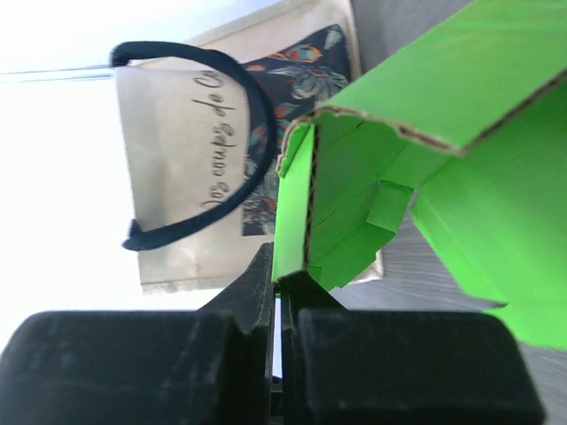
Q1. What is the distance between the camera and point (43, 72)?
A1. About 67.7 centimeters.

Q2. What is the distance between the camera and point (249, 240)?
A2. About 34.5 centimeters.

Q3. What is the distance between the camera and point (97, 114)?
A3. About 72.5 centimeters.

